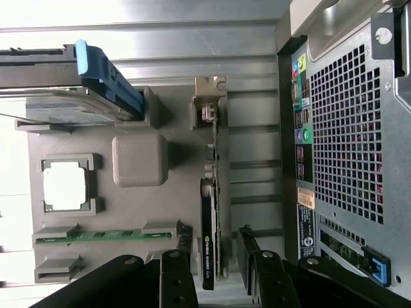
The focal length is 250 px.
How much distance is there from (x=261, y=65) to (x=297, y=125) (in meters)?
0.080

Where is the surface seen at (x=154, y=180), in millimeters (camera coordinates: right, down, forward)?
(-28, 13, 139)

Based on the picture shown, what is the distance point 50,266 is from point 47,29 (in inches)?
10.03

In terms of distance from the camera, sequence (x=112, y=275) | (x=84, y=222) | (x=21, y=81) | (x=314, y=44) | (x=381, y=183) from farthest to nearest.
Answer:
(x=84, y=222), (x=314, y=44), (x=381, y=183), (x=21, y=81), (x=112, y=275)

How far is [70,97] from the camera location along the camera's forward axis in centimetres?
13.7

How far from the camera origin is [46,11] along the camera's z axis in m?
0.276

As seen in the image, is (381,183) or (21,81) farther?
(381,183)

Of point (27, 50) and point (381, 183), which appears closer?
point (27, 50)

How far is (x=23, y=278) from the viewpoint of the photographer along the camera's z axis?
11.12 inches

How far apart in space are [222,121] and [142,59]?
113 millimetres

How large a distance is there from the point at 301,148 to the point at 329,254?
0.108 meters

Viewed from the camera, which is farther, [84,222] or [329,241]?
[84,222]

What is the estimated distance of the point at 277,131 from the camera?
286 mm

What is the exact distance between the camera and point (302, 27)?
21.2 cm

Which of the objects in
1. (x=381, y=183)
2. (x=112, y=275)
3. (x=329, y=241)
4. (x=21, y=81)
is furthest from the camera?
(x=329, y=241)

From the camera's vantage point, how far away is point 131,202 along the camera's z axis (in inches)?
10.92

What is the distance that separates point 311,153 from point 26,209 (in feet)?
1.010

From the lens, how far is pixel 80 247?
0.275 m

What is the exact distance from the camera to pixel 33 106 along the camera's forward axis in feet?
0.520

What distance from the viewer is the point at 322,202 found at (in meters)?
0.216

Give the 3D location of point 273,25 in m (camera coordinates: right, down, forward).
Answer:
(0.078, -0.148, 0.283)

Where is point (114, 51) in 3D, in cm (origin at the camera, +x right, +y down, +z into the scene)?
(-10.1, -11.7, 27.9)
